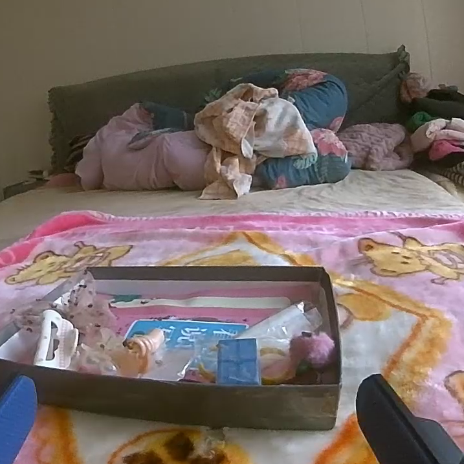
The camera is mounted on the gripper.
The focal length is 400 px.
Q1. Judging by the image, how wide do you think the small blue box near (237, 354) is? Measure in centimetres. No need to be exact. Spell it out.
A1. three centimetres

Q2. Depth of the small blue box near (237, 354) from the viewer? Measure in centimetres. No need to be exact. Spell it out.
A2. twenty-eight centimetres

